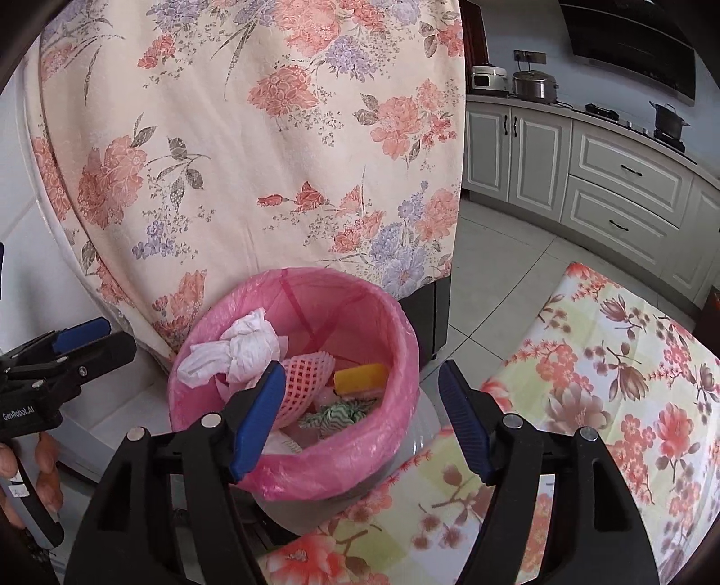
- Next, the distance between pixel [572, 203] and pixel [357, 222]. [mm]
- About 1482 mm.
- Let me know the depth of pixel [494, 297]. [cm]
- About 115.2 cm.
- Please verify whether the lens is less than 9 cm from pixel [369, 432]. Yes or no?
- No.
